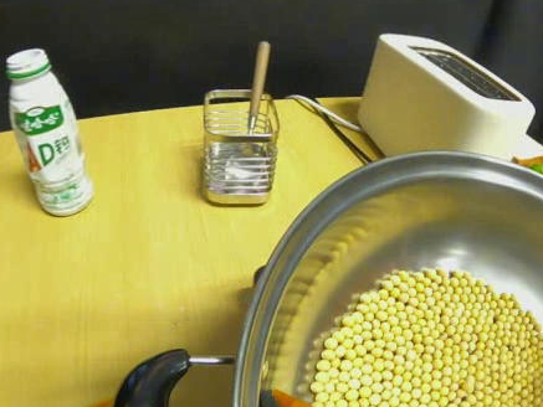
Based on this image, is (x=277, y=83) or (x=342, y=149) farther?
(x=277, y=83)

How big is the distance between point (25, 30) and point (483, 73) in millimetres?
657

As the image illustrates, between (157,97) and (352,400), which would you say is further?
(157,97)

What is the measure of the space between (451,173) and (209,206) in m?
0.287

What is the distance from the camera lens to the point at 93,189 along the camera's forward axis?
1.457 ft

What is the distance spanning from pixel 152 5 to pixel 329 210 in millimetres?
555

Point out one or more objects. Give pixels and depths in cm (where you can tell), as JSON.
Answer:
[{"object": "soybeans", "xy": [438, 374], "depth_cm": 18.7}, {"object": "toaster", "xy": [444, 97], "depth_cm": 39.0}, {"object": "drink bottle", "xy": [49, 134], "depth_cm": 33.0}, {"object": "pot", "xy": [456, 257], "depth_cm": 23.7}, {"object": "wire utensil holder", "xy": [240, 149]}]

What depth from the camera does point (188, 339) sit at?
1.025 ft

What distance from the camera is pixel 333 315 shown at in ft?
0.662

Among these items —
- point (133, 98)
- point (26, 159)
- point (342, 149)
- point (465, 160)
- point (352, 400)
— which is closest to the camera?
point (352, 400)

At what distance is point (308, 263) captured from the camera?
0.563 ft

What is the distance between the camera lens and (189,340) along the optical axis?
0.311 m

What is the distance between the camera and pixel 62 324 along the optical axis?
302mm

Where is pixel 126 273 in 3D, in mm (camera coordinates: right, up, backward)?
(-138, -77, -356)

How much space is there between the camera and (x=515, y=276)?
23.3 cm

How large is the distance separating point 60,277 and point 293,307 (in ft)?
0.901

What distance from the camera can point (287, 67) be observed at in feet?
2.318

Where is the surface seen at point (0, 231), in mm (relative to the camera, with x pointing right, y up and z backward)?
(-302, -34, -372)
